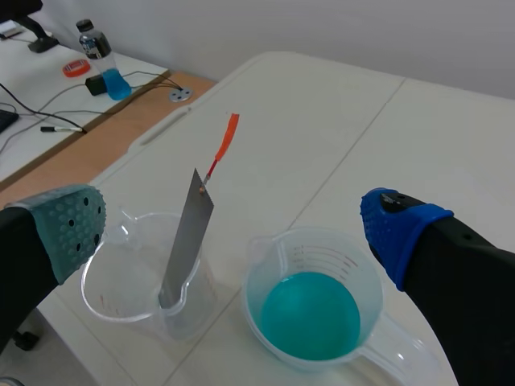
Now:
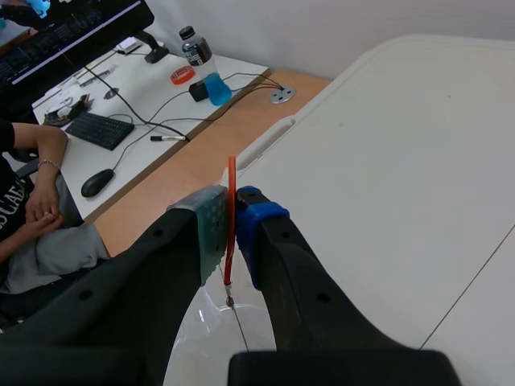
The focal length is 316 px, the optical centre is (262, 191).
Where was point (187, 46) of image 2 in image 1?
[84, 38]
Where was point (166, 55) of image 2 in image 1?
[55, 46]
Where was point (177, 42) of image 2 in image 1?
[69, 34]
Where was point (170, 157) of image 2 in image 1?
[64, 148]
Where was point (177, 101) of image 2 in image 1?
[71, 93]
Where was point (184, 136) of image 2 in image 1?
[81, 128]
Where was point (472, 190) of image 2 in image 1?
[312, 155]
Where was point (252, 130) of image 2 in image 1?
[152, 124]
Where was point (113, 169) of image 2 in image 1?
out of view
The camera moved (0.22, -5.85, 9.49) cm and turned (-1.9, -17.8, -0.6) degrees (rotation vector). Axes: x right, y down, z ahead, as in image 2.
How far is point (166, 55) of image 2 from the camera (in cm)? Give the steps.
Same point in image 1: (55, 46)
Lens distortion: small
Without the rotation = (55, 46) rotated by (1.9, 17.8, 0.6) degrees = (174, 52)
Disparity in x = 174 - 166 = 8 px, too small to triangulate
Estimated depth ≈ 138.3 cm
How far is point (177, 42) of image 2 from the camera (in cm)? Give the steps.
Same point in image 1: (69, 34)
Lens distortion: small
Without the rotation = (69, 34) rotated by (1.9, 17.8, 0.6) degrees = (185, 40)
Disparity in x = 185 - 177 = 8 px, too small to triangulate
Estimated depth ≈ 139.0 cm
